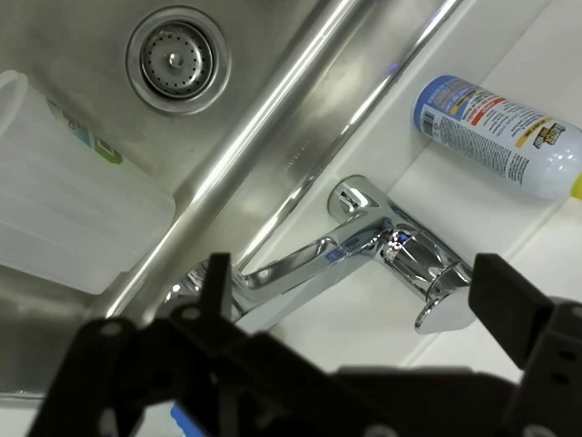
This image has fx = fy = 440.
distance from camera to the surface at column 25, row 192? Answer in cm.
~36cm
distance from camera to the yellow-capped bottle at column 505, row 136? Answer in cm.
~41cm
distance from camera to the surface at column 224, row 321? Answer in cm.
~11cm
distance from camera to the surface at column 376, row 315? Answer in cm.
~50cm
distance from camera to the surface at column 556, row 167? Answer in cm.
~38cm
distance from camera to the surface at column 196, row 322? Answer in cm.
~11cm
